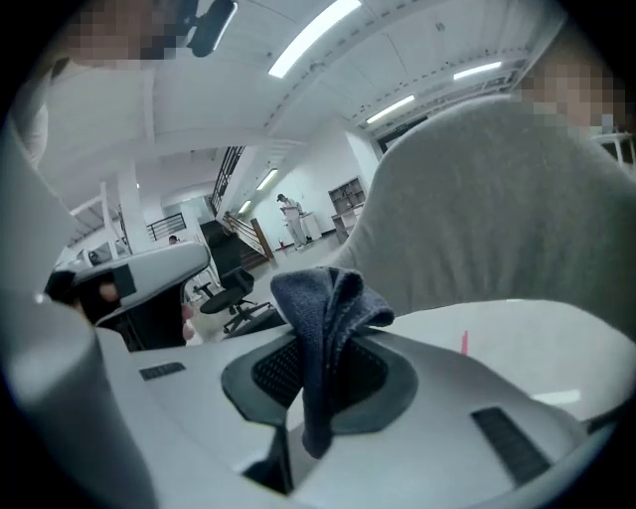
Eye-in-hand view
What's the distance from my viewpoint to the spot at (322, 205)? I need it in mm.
4019 mm
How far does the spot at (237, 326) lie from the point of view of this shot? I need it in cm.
131.9 cm
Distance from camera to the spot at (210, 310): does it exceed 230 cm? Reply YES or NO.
NO
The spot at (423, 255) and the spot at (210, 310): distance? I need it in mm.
1569 mm
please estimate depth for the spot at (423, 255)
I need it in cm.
18.7 cm
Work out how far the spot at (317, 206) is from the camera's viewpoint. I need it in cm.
414.6 cm
